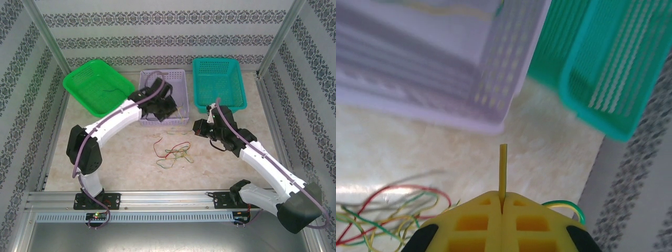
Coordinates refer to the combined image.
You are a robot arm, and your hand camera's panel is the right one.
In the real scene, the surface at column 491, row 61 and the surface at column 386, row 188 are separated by 7.6 inches, point to point.
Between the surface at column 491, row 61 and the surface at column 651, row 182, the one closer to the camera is the surface at column 491, row 61.
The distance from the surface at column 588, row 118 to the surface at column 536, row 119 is 4.3 inches.
